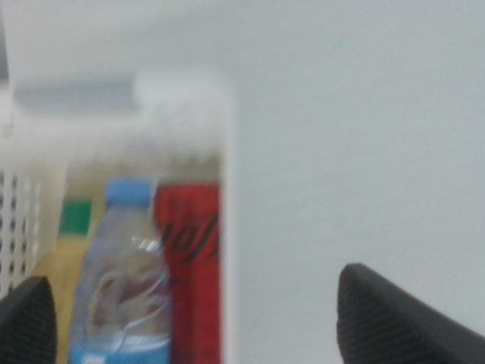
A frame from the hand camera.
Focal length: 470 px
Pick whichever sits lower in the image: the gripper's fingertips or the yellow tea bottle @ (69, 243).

The gripper's fingertips

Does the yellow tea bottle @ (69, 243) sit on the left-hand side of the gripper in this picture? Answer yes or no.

Yes

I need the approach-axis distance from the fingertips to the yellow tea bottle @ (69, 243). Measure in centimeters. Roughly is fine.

21 centimeters

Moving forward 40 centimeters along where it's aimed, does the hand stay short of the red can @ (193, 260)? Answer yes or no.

No

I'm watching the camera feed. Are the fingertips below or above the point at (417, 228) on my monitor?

Below

